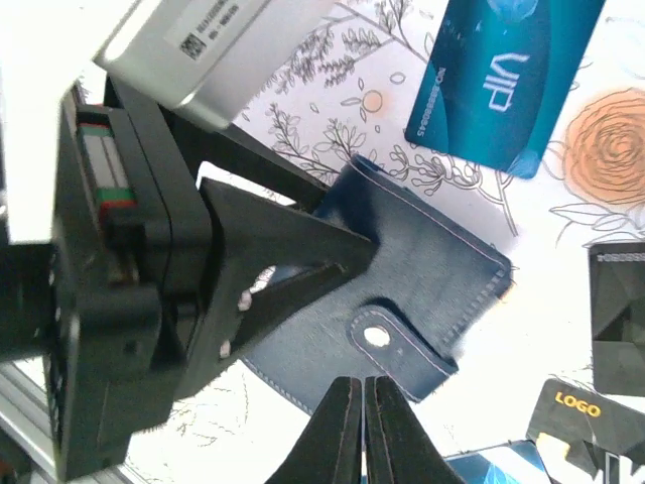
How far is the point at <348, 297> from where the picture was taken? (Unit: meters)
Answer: 0.170m
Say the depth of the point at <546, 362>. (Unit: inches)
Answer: 6.2in
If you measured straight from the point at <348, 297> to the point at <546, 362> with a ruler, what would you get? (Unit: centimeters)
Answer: 8.0cm
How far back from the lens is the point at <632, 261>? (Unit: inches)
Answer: 5.5in
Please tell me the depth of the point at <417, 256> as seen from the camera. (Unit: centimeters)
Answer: 15.7cm
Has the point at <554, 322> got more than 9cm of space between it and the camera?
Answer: yes
